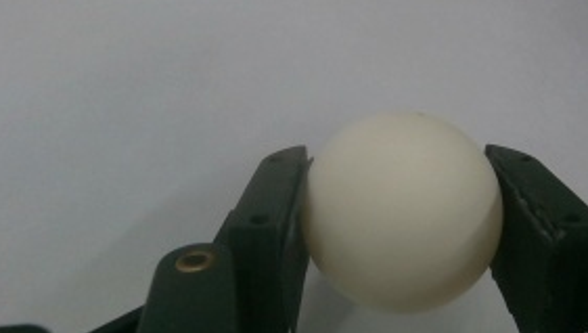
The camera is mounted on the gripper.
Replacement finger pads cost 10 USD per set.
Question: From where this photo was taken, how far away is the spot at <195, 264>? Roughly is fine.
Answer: 7 centimetres

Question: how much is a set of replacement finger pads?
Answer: 10 USD

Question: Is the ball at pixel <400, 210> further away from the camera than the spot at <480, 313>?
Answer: no

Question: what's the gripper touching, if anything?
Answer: a smooth off-white ball

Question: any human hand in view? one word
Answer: No

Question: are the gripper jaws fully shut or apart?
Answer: The jaws are apart.

